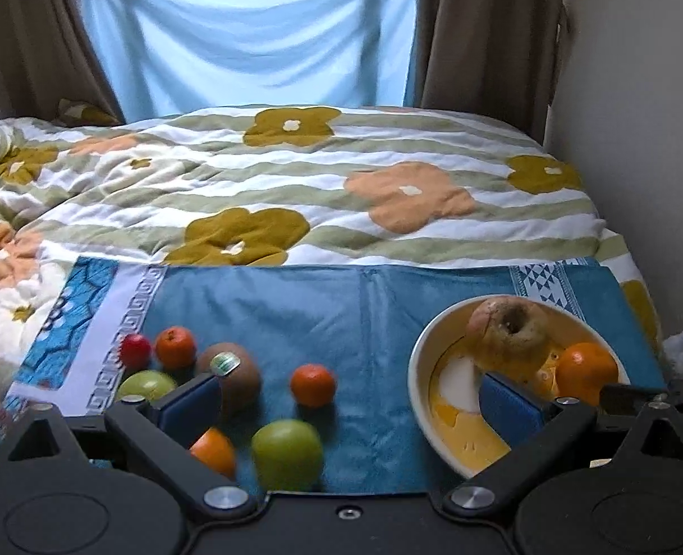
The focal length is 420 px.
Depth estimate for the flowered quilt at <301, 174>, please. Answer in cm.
98.4 cm
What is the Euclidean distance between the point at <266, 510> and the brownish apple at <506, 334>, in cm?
28.7 cm
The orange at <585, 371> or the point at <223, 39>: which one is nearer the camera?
The orange at <585, 371>
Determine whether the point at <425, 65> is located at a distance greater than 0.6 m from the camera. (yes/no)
Yes
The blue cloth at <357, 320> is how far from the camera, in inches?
15.9 in
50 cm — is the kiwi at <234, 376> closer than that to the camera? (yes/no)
Yes
